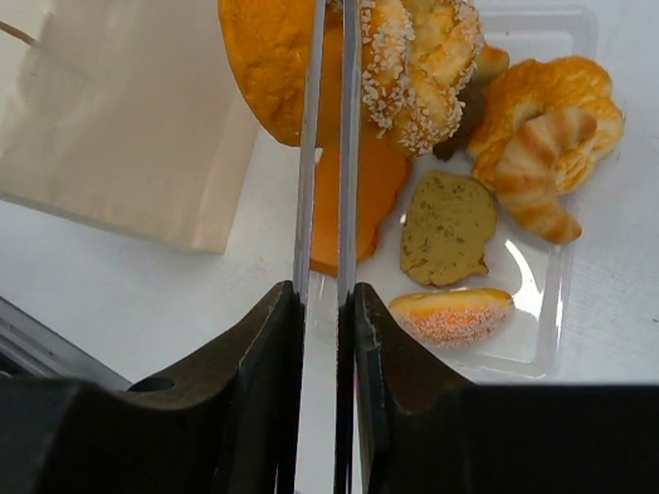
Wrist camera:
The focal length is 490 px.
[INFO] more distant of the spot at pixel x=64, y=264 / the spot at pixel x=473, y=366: spot at pixel x=64, y=264
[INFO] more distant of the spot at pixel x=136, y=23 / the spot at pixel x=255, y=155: spot at pixel x=255, y=155
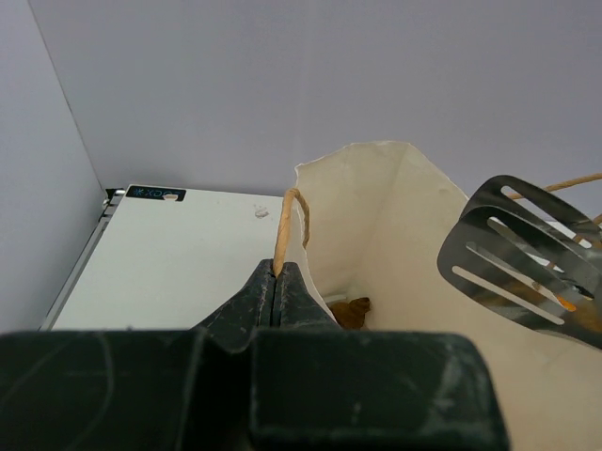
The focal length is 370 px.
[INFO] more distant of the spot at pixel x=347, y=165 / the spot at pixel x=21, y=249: spot at pixel x=21, y=249
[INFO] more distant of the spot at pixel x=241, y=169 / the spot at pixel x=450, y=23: spot at pixel x=241, y=169
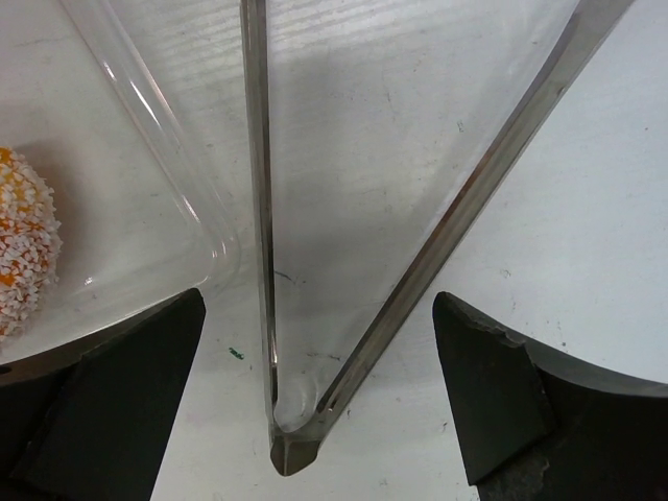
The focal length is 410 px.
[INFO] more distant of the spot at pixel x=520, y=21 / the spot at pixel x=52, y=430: spot at pixel x=520, y=21
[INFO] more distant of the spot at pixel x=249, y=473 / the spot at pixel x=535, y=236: spot at pixel x=249, y=473
